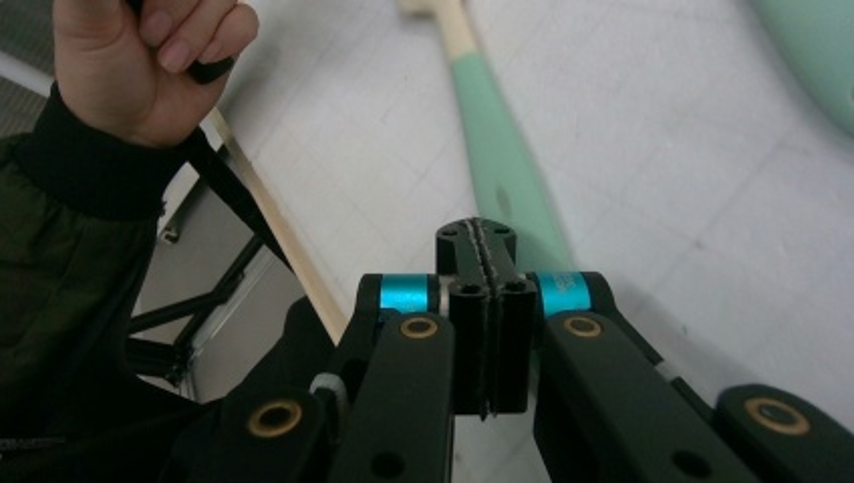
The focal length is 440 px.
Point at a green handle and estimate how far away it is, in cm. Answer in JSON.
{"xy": [510, 194], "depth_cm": 12.1}
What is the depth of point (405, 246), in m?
0.139
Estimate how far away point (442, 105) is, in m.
0.153
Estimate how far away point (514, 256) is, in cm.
9.7
